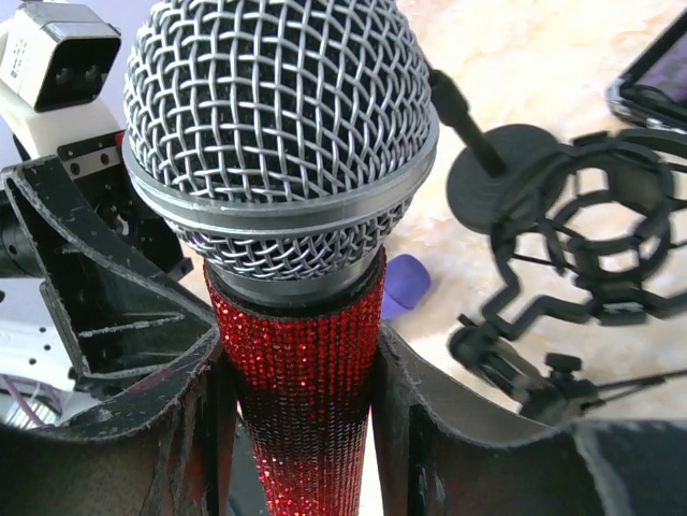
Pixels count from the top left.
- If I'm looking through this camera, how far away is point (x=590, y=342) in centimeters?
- 34.9cm.
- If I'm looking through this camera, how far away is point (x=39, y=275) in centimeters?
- 25.7cm.
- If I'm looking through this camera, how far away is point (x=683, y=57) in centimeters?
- 34.1cm.
